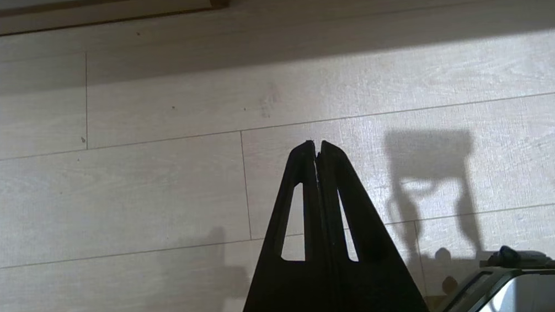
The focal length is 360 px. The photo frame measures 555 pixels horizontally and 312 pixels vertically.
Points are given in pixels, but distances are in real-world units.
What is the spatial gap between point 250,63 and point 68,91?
0.353 m

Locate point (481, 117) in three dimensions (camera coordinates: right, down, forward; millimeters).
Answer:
(369, -70, 636)

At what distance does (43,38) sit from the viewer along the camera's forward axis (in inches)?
28.29

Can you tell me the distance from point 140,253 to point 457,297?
499 mm

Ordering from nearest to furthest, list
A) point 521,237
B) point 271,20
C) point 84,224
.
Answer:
point 521,237 → point 84,224 → point 271,20

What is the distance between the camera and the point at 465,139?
63.1 cm

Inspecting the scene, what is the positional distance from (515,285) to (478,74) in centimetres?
42.9

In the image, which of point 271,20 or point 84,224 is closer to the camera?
point 84,224

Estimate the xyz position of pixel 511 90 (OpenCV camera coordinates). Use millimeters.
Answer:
(427, -120, 642)

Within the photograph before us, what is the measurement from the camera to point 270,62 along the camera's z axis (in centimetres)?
68.1

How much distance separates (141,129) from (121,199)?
134 millimetres

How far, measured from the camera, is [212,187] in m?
0.642

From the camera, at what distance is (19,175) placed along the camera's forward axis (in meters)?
0.668

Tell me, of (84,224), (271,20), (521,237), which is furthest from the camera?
(271,20)

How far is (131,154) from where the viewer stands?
663mm

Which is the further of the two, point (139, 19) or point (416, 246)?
point (139, 19)

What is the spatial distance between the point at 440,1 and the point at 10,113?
846 millimetres

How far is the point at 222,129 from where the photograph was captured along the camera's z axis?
2.171ft

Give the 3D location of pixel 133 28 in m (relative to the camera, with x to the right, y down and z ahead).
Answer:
(-0.280, -0.249, 0.712)

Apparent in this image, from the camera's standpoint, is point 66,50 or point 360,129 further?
point 66,50

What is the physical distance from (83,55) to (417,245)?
71.4 cm

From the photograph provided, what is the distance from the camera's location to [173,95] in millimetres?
681

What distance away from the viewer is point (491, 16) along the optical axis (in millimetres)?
670
